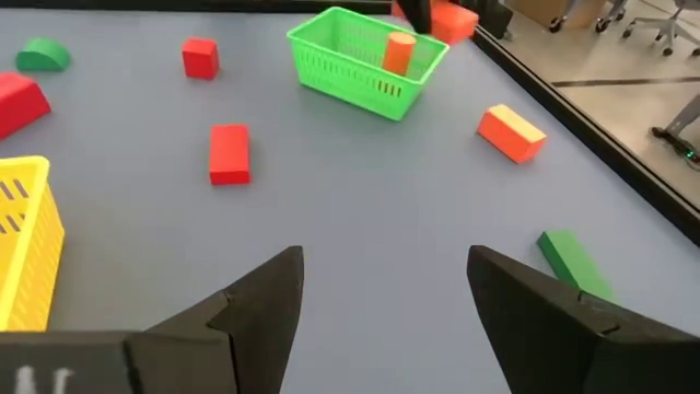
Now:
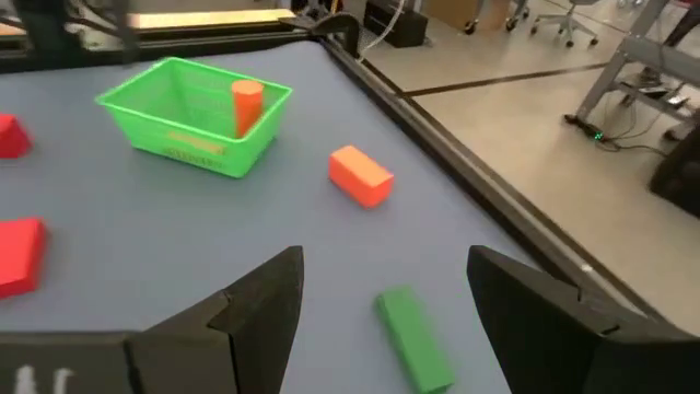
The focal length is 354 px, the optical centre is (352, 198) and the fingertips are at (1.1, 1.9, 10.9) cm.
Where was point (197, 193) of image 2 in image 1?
[362, 128]
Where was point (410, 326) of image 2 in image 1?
[581, 259]
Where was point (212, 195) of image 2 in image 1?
[376, 132]
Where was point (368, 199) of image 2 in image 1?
[521, 154]
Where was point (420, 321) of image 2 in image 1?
[590, 257]
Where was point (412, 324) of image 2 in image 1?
[583, 258]
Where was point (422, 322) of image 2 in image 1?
[592, 258]
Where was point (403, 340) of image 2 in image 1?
[570, 271]
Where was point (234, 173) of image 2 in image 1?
[394, 116]
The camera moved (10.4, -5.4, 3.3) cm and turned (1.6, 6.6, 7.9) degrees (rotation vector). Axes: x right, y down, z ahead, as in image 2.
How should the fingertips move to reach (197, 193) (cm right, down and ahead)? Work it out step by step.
Match in image 1: (362, 128)
Lens distortion: small
Without the rotation = (362, 128) rotated by (-1.6, -6.6, -7.9) degrees = (312, 140)
Parallax in x = 312 - 197 = 115 px
Pixels from centre = 312 - 352 = -40 px
Depth = (focal length × move right - pixels from centre × move ahead) / parallax = (354 × 10.4 - (-40) × 3.3) / 115 = (3681.6 - (-132)) / 115 = 3813.6 / 115 = 33.2 cm
Right of the camera = (x - centre x) × depth / focal length = (197 - 352) × 33.2 / 354 = -14.5 cm
Down from the camera = (y - centre y) × depth / focal length = (193 - 198) × 33.2 / 354 = -0.5 cm
Offset = (right, down, depth) - fingertips = (-14.5, -0.5, 33.2) - (1.1, 1.9, 10.9) = (-15.6, -2.4, 22.3) cm
Is that point where the fingertips would close? no
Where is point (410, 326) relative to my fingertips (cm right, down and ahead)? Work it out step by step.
Match in image 1: (581, 259)
Lens distortion: small
Without the rotation = (581, 259) rotated by (-1.6, -6.6, -7.9) degrees = (534, 237)
Parallax in x = 534 - 410 = 124 px
Pixels from centre = 534 - 352 = 182 px
Depth = (focal length × move right - pixels from centre × move ahead) / parallax = (354 × 10.4 - 182 × 3.3) / 124 = (3681.6 - 600.6) / 124 = 3081 / 124 = 24.8 cm
Right of the camera = (x - centre x) × depth / focal length = (410 - 352) × 24.8 / 354 = 4.1 cm
Down from the camera = (y - centre y) × depth / focal length = (326 - 198) × 24.8 / 354 = 9.0 cm
Offset = (right, down, depth) - fingertips = (4.1, 9.0, 24.8) - (1.1, 1.9, 10.9) = (3.0, 7.1, 13.9) cm
Is that point where the fingertips would close? no
